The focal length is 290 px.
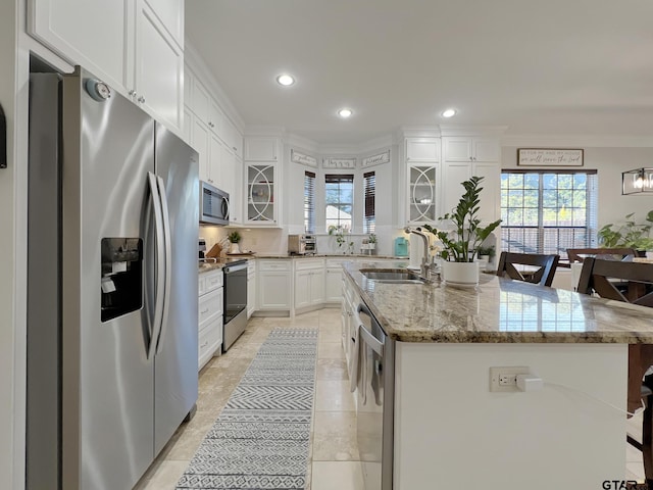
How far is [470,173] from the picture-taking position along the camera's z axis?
14.7ft

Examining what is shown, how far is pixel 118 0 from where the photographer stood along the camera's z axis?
134cm

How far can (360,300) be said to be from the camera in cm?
160

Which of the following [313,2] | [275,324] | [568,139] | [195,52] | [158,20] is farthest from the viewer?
[568,139]

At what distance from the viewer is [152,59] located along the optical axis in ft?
5.35

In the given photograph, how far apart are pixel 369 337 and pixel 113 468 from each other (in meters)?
1.10

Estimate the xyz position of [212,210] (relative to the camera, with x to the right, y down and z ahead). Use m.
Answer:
(-1.21, -0.36, 3.13)

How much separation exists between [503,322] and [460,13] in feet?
8.10

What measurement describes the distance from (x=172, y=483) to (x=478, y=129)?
5.17 metres

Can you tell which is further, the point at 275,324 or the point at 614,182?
the point at 614,182

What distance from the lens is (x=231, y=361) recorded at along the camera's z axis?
2.79 m

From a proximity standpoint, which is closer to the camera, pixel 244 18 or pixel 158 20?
pixel 158 20

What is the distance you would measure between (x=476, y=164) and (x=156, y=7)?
4.31 m

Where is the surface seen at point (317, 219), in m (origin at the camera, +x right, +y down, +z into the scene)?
(-0.16, -0.45, 5.34)

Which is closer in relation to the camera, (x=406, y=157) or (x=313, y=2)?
(x=313, y=2)

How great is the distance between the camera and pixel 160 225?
4.37ft

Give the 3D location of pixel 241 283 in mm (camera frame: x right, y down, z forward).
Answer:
(-993, 446, 3428)

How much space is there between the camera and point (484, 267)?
4.25 metres

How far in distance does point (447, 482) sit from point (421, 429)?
6.5 inches

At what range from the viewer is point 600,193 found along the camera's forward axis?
4969 mm

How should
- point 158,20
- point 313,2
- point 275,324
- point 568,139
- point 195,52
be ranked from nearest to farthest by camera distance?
point 158,20 → point 313,2 → point 195,52 → point 275,324 → point 568,139

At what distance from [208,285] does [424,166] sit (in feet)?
11.8

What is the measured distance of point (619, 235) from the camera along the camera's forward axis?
474cm
